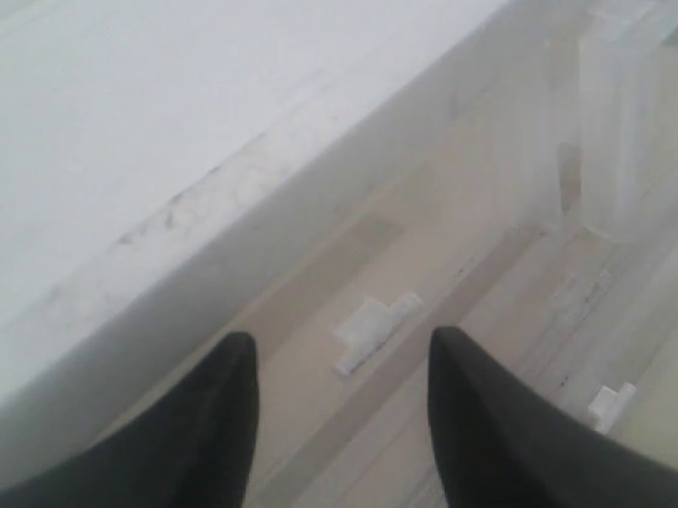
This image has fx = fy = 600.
[INFO] the spot at pixel (334, 198) depth value: 12.3cm
[INFO] the spot at pixel (644, 211) to the spot at pixel (155, 437) straight line: 26.1cm
[INFO] the spot at pixel (196, 353) → the spot at pixel (334, 198) length: 4.1cm
[INFO] the spot at pixel (644, 211) distance to camera: 27.6cm
[INFO] the spot at pixel (177, 266) minus the spot at pixel (182, 415) depth: 2.2cm
